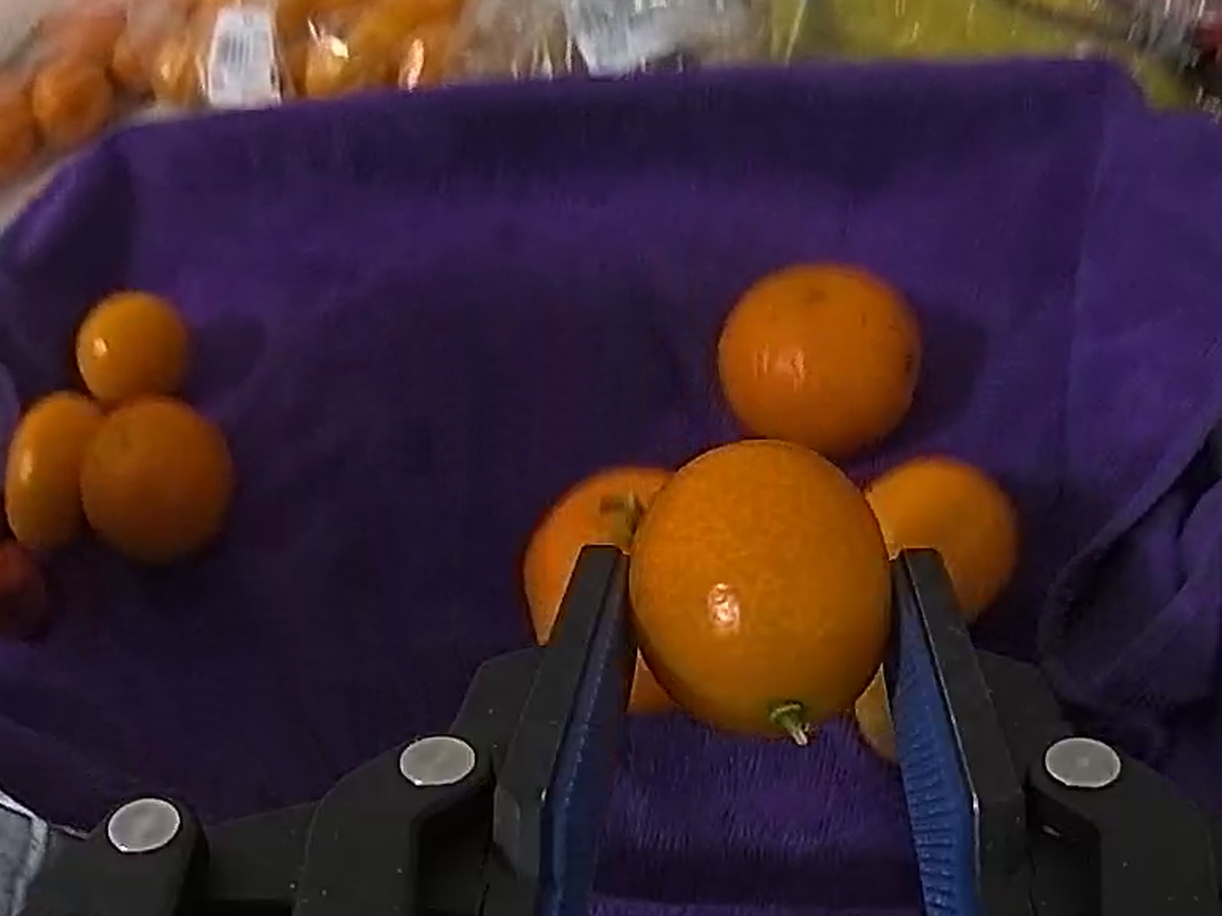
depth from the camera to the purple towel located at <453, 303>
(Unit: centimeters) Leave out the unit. 25
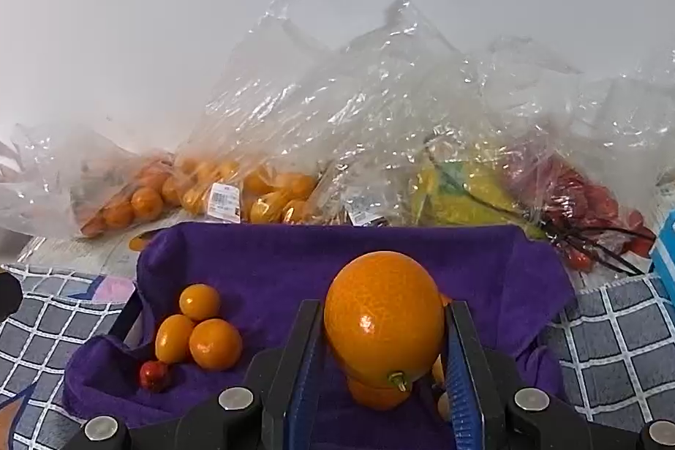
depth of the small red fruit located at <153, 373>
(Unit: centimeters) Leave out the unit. 29
